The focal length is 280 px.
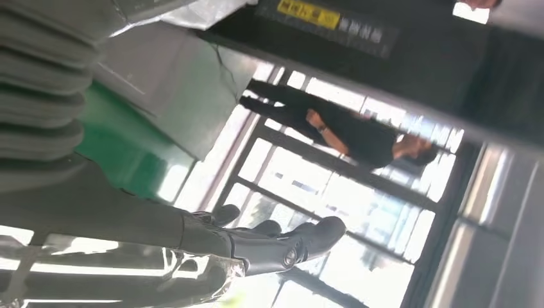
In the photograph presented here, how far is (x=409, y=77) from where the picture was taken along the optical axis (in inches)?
13.08

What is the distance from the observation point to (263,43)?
38.5 cm

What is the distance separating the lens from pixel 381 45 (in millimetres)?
346

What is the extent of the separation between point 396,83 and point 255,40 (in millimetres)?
197

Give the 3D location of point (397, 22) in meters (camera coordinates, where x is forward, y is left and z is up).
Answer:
(0.344, -0.159, 0.170)

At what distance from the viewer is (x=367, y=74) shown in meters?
0.346

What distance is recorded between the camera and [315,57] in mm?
365

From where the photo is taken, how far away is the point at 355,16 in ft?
1.179

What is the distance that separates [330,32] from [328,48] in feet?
0.074

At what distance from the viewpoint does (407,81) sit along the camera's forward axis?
1.091ft

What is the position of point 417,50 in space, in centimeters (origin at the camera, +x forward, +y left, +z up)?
(33.2, -17.8, 13.0)

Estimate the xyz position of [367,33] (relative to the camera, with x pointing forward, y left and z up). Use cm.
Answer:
(35.2, -12.3, 15.9)

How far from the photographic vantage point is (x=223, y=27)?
1.311ft

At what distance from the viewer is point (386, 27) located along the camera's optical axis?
13.65 inches
